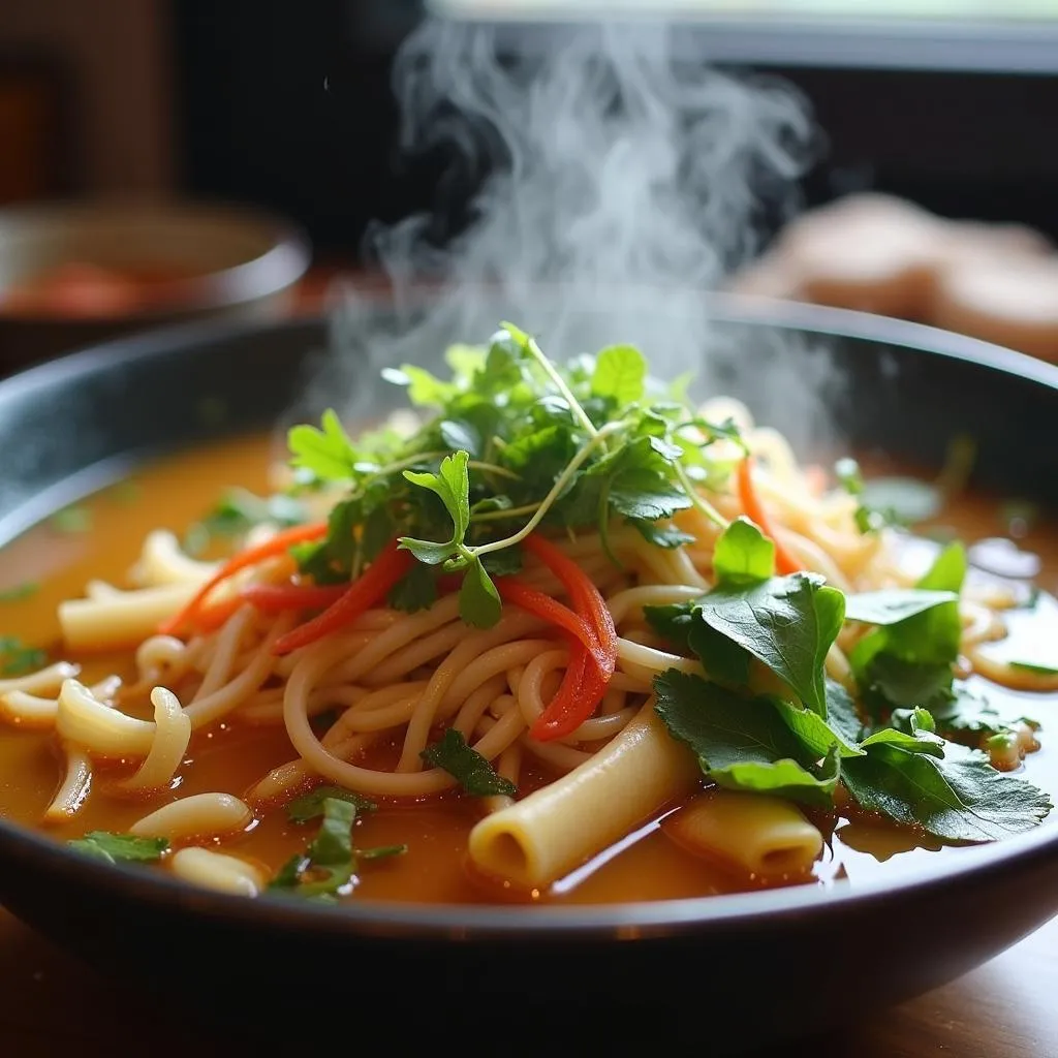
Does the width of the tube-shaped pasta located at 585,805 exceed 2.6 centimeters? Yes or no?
no
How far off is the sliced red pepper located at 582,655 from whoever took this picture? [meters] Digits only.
0.366
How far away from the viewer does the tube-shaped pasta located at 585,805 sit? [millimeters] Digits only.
343
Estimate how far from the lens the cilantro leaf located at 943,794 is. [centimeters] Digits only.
35.0
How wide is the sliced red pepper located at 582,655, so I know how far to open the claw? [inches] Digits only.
0.3
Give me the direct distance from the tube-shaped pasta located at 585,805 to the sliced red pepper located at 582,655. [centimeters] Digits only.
3.3
